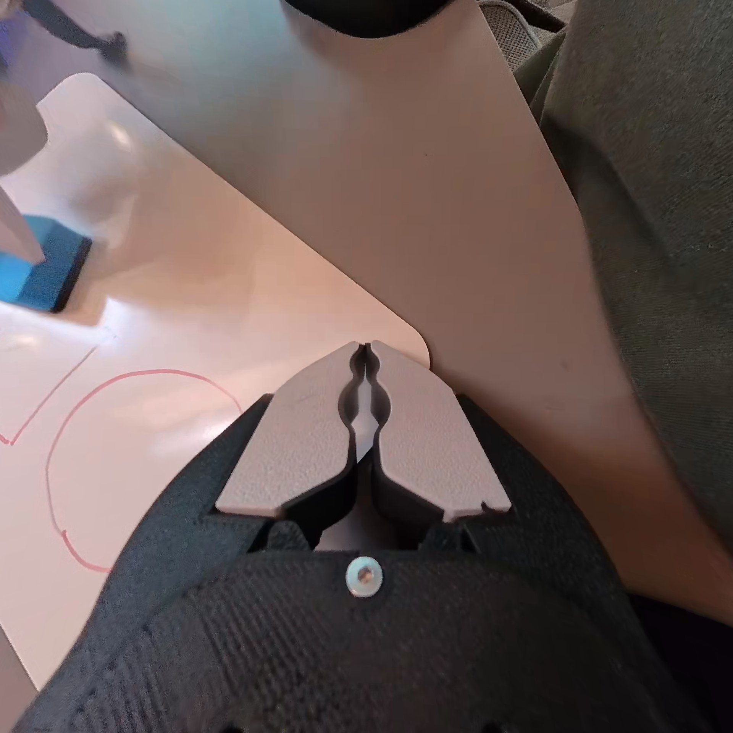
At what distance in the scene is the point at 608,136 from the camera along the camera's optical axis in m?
0.131

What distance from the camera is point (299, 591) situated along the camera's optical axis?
0.048 meters

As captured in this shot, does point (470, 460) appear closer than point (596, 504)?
Yes

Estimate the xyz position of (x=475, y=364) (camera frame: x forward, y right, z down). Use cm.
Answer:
(14.7, 5.2, -0.1)

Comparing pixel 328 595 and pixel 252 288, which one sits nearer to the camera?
pixel 328 595

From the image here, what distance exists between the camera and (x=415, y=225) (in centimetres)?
16.6

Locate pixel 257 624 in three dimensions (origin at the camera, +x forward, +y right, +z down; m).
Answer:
(0.045, -0.016, 0.037)

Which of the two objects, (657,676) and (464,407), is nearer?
(657,676)

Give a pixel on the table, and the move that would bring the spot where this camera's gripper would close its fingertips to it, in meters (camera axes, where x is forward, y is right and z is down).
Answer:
(396, 159), offset (0.031, 0.018, -0.109)

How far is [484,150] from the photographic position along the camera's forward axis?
0.556ft

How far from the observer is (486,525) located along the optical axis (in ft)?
0.202

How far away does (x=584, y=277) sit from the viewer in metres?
0.149

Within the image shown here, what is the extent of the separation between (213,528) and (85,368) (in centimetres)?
17.3

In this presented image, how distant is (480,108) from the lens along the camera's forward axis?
175 mm

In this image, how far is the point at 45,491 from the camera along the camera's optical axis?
0.160 m

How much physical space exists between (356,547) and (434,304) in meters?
0.120

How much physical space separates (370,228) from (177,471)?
0.529 ft

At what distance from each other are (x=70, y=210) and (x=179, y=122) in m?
0.090
